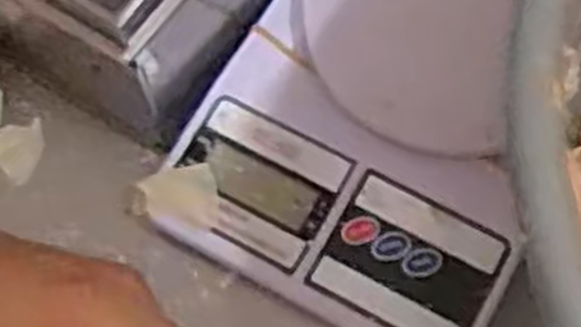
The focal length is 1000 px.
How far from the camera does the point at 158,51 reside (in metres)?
0.460

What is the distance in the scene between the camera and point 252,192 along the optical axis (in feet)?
1.400

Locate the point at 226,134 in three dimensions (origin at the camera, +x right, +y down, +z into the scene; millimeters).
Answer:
(-27, -12, 438)

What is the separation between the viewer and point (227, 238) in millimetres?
422

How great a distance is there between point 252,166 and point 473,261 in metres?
0.102

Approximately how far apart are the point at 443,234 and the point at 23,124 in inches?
7.88

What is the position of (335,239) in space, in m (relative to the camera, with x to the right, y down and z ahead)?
(0.019, 0.031, 0.417)

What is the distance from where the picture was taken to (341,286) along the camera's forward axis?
0.411 meters

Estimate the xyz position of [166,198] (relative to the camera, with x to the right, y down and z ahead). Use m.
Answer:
(-0.052, 0.015, 0.429)

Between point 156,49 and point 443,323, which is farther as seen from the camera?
point 156,49

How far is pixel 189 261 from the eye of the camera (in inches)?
17.04

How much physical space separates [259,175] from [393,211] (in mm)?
59

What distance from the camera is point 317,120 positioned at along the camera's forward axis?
17.11 inches

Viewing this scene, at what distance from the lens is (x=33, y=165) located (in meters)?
0.463

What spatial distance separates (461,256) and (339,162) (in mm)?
65

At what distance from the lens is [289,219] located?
42.2 centimetres

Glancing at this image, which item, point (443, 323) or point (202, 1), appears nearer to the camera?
point (443, 323)

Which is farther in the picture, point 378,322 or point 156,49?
point 156,49

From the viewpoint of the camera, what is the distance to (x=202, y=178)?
16.92 inches

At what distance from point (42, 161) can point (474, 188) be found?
19.5 cm

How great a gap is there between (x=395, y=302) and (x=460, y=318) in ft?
0.089
